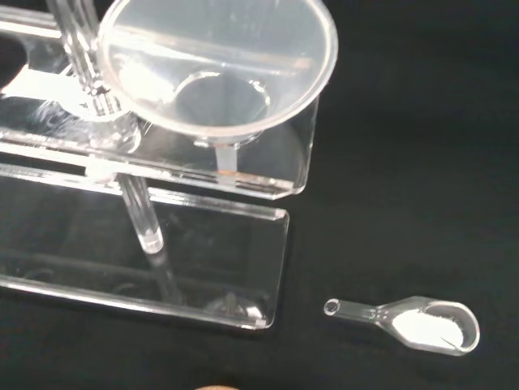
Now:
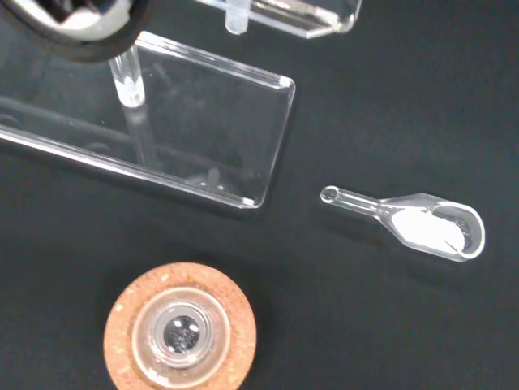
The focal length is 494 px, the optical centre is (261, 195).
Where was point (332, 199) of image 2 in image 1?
[335, 311]
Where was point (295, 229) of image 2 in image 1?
[305, 343]
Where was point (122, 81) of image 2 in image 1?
[144, 233]
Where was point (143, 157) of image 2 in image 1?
[167, 294]
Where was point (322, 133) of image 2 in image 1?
[318, 252]
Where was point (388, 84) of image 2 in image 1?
[370, 202]
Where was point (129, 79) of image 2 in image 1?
[149, 231]
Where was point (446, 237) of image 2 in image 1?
[443, 335]
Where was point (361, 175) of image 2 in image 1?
[358, 285]
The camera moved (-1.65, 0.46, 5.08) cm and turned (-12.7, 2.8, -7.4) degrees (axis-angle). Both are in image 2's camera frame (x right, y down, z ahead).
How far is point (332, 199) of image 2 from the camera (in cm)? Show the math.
Match in image 1: (335, 311)
Lens distortion: small
With the camera's turn undone = (335, 311) rotated by (12.7, -2.8, 7.4) degrees = (301, 206)
Parallax in x = 301 − 332 = -31 px
Pixels from centre = 301 − 261 = 40 px
Depth = (focal length × move right − pixels from centre × move ahead) ÷ parallax = (494 × (-1.65) − 40 × 5.08) ÷ (-31) = (-815.1 − 203.2) ÷ (-31) = -1018.3 ÷ (-31) = 32.8 cm
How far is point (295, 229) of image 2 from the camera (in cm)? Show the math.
Match in image 1: (305, 343)
Lens distortion: small
With the camera's turn undone = (305, 343) rotated by (12.7, -2.8, 7.4) degrees = (268, 232)
Parallax in x = 268 − 295 = -27 px
Pixels from centre = 268 − 261 = 7 px
Depth = (focal length × move right − pixels from centre × move ahead) ÷ parallax = (494 × (-1.65) − 7 × 5.08) ÷ (-27) = (-815.1 − 35.56) ÷ (-27) = -850.66 ÷ (-27) = 31.5 cm
